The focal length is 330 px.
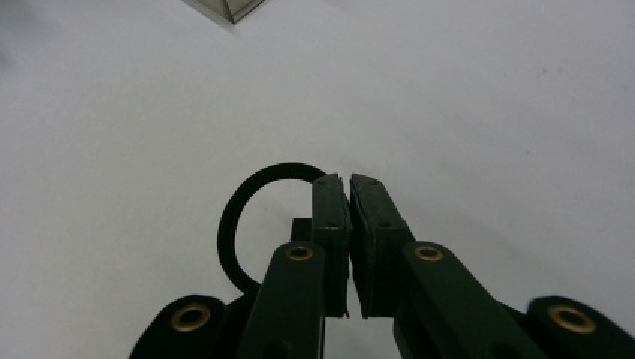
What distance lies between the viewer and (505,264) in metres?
0.14

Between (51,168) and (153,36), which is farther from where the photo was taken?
(153,36)

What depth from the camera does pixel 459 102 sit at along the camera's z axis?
0.620 feet

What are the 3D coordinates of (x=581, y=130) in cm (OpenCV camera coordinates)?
(14.3, -2.6, 17.5)

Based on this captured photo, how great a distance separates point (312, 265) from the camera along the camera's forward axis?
0.07m

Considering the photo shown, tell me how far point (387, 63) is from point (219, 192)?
0.427 feet

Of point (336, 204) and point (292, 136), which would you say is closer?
point (336, 204)

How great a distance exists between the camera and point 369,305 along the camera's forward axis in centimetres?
7.7

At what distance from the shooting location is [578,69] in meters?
0.20

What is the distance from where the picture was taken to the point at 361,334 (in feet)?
0.45

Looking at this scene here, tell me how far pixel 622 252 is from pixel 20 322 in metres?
0.27

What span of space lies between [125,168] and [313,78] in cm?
12.3

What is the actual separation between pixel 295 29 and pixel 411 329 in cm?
21.4

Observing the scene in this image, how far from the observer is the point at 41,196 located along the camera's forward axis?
0.18m

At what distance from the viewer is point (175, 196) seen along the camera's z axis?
0.17m

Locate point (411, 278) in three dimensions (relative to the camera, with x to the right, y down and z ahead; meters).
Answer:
(0.019, 0.020, 0.064)

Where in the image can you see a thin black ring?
(285, 171)
